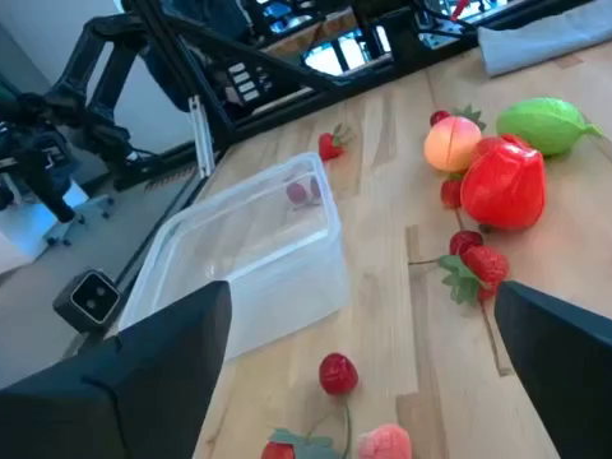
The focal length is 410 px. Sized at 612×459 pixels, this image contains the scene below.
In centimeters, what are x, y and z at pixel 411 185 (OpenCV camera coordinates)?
(10.3, -4.3, 40.0)

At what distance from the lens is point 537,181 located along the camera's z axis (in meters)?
0.259

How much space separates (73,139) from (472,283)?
78.1 cm

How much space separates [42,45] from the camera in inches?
136.96

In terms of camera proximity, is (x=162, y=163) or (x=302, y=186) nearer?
(x=302, y=186)

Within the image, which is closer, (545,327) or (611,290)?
(545,327)

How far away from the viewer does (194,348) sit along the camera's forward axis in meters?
0.084

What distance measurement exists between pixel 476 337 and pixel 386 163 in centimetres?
25.8

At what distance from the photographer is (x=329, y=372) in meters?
0.243

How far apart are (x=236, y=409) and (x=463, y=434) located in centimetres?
14.8

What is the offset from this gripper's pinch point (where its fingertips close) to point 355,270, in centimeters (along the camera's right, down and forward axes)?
(2.2, 1.5, 22.8)

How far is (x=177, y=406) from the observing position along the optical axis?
0.257 ft

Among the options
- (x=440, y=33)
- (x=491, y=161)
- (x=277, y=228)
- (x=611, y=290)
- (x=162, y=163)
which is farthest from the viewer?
(x=162, y=163)

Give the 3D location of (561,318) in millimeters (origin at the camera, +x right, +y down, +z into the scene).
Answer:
(52, 18, 80)

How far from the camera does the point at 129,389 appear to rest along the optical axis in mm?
63

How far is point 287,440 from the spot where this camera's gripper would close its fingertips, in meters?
0.134

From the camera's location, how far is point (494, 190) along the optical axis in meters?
0.267

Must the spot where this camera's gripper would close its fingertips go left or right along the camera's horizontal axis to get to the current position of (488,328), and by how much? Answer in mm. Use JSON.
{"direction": "right", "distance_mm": 90}

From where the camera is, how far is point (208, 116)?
0.763 meters

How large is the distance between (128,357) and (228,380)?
25.3cm

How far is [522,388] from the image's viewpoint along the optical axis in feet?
0.661

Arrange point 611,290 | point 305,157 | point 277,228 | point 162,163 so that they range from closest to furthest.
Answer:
1. point 611,290
2. point 305,157
3. point 277,228
4. point 162,163

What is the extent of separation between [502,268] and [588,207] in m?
0.092

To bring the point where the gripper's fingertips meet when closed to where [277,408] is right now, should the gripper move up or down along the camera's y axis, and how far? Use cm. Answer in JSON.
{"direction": "down", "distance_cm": 9.5}

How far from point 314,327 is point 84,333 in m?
0.262

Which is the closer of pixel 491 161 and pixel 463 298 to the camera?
pixel 463 298

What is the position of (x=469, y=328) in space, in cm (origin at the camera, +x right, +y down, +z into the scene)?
(9.9, 6.0, 24.3)
